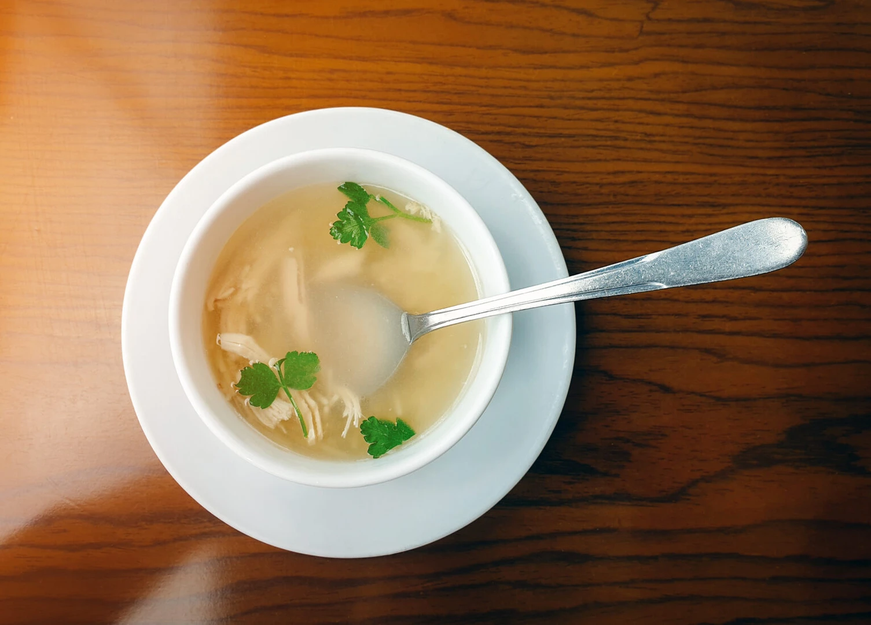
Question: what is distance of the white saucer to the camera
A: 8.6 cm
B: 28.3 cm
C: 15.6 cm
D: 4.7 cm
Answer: B: 28.3 cm

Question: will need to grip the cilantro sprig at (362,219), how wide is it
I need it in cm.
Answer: 2.1 cm

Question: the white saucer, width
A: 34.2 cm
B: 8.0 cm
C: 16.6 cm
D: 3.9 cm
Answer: C: 16.6 cm

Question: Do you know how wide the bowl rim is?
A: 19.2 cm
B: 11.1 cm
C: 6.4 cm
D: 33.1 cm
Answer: B: 11.1 cm

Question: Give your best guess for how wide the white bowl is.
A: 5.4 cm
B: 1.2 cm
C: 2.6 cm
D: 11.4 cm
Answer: D: 11.4 cm

